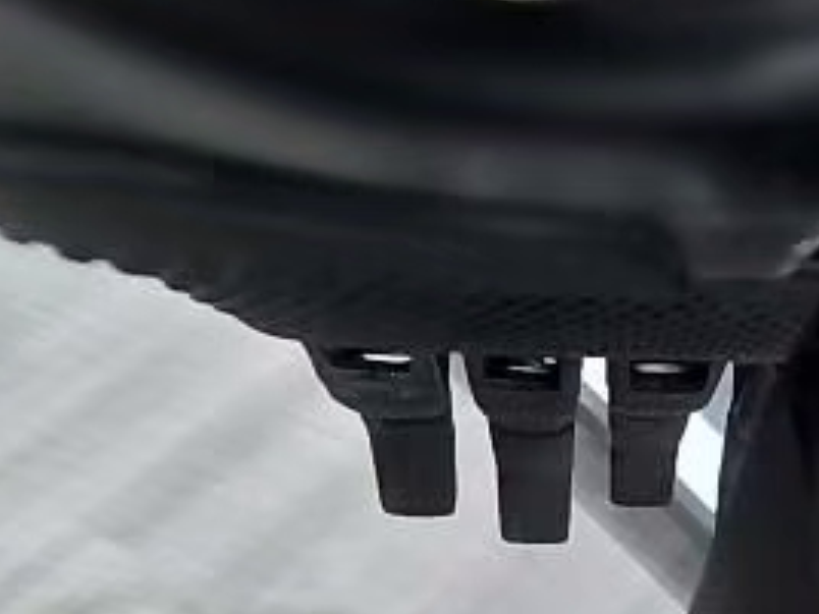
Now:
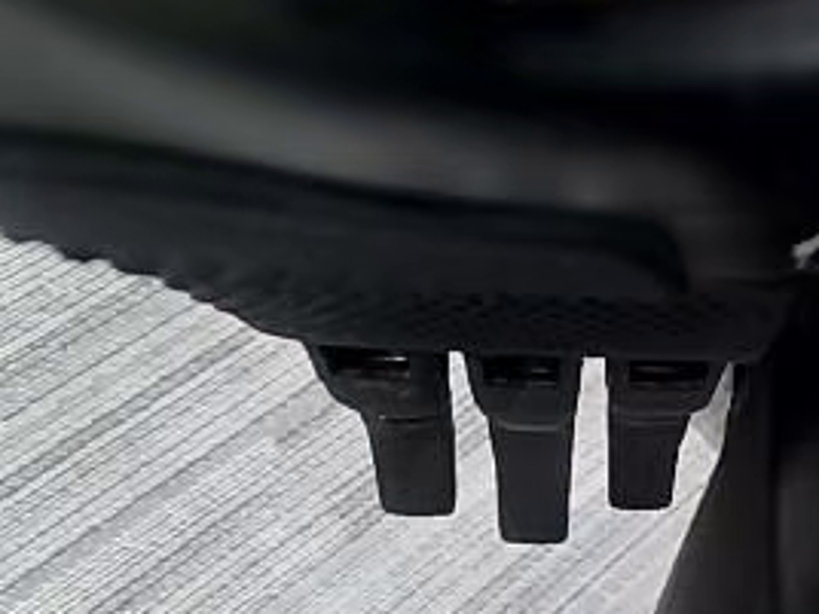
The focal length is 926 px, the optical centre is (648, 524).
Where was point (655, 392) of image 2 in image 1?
on the gripper
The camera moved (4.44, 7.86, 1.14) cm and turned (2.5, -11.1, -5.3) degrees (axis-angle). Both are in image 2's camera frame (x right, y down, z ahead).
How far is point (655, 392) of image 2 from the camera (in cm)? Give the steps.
In image 1: it moves with the camera, so can't triangulate
Depth by eye ≈ 14.4 cm
